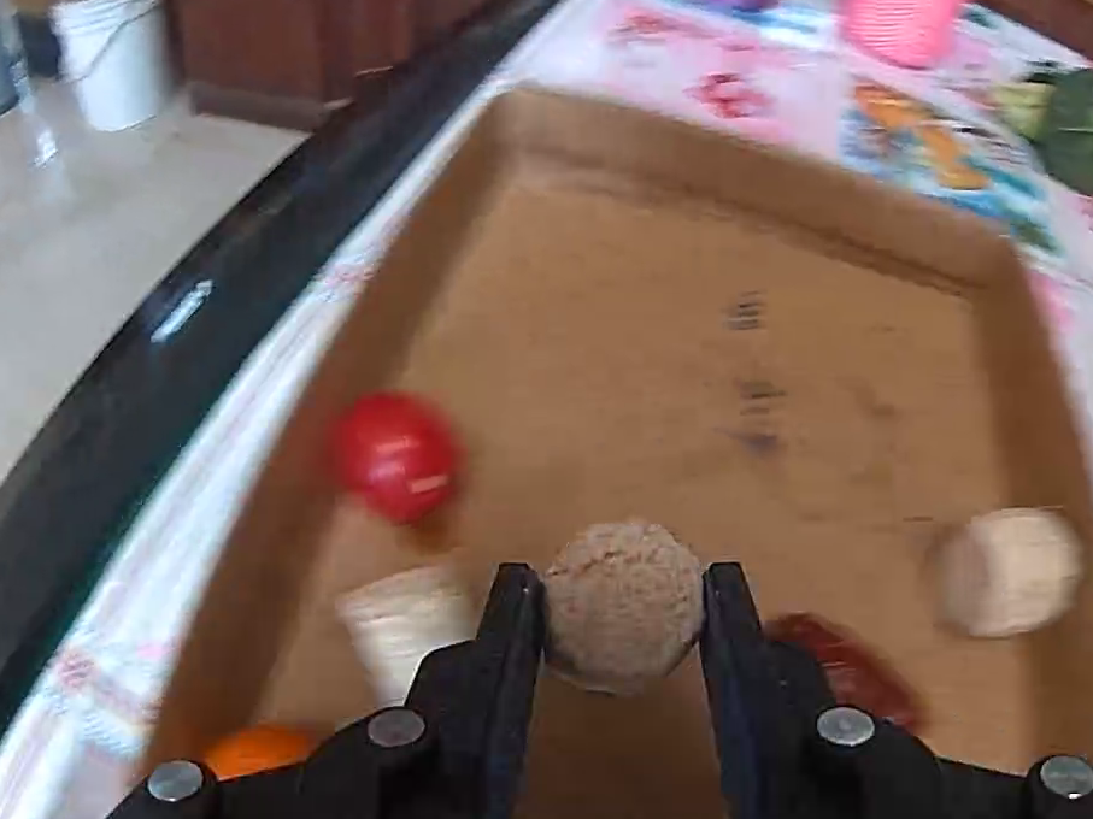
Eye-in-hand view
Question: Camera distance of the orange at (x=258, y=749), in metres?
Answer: 0.118 metres

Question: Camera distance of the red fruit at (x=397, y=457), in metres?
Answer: 0.164 metres

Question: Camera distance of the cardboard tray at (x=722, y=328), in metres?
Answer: 0.242 metres

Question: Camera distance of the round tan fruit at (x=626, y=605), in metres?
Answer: 0.113 metres

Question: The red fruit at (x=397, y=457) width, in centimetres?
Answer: 3.3 centimetres

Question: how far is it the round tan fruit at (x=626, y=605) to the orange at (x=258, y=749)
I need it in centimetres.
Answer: 7.9 centimetres

